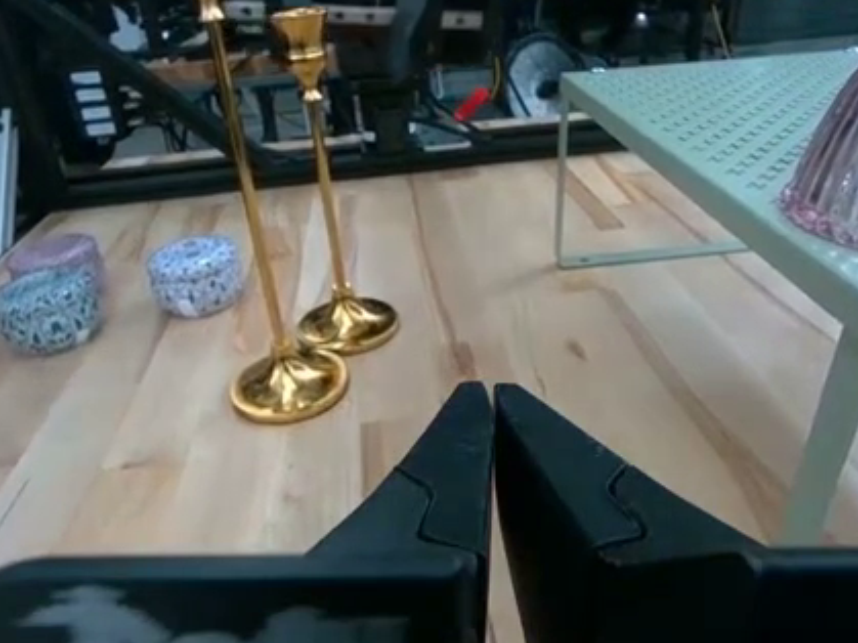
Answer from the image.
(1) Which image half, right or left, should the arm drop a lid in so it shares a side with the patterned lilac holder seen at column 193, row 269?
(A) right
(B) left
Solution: B
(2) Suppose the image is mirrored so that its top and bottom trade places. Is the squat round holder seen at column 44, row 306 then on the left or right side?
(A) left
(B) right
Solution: A
